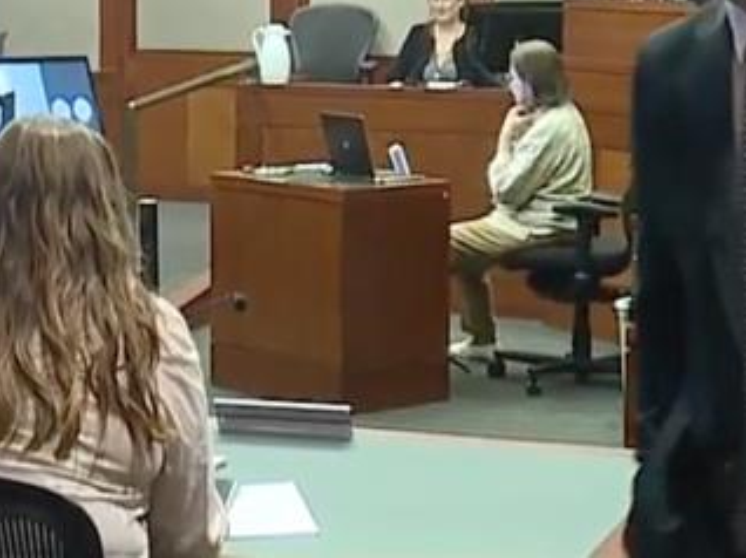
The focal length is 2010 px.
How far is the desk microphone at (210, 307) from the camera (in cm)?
657.4
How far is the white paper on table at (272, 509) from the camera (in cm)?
259.2
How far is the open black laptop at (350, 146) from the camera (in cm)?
656.6
